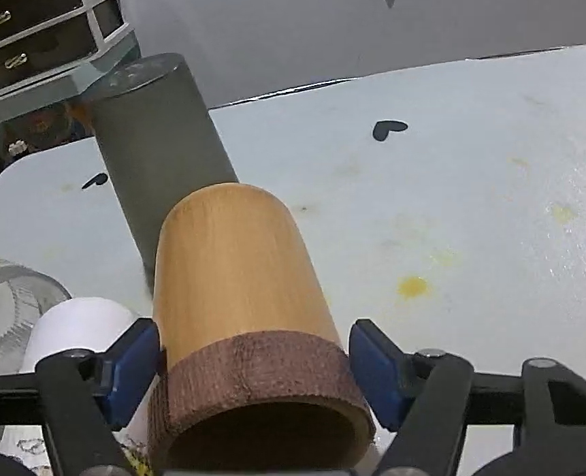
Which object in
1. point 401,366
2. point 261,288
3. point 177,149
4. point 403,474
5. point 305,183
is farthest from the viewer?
point 305,183

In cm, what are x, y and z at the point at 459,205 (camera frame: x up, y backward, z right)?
(1.7, -27.9, 9.5)

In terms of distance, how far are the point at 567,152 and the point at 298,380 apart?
0.840ft

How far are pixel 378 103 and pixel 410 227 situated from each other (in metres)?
0.162

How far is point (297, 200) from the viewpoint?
0.321m

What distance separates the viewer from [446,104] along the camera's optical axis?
374mm

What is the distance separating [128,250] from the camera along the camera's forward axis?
1.056 feet

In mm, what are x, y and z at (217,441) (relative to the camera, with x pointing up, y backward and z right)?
(-64, -149, -23)

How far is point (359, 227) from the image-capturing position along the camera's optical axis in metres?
0.287

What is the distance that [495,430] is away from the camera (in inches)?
6.73

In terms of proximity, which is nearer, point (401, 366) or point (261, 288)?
point (401, 366)

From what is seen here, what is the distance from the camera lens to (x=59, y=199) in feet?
1.330

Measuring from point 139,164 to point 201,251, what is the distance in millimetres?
91

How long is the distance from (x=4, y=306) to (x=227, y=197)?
117 millimetres

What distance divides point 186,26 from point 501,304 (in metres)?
0.949

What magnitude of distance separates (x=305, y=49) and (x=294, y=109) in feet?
2.102

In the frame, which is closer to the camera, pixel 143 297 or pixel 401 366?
pixel 401 366

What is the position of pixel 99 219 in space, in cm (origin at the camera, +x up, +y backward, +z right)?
(1.3, -36.1, -14.5)

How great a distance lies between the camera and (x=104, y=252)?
0.327 m

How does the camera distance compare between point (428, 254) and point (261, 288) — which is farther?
point (428, 254)

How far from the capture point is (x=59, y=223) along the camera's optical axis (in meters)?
0.372

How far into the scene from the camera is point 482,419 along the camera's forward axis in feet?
0.308

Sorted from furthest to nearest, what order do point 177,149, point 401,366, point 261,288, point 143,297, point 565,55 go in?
point 565,55 → point 143,297 → point 177,149 → point 261,288 → point 401,366
